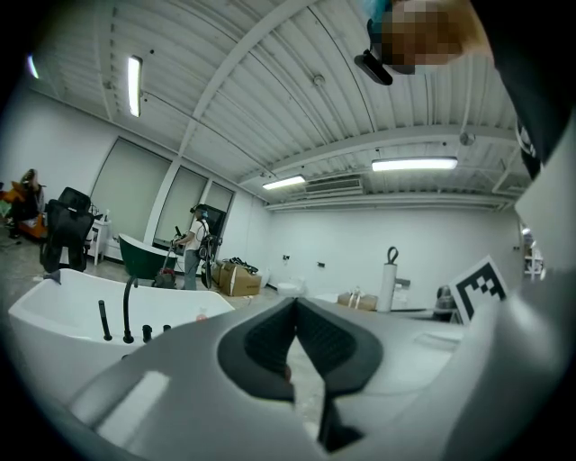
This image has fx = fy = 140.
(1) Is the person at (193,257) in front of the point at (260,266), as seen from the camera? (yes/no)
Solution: Yes.
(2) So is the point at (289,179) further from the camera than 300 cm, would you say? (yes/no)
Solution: No.
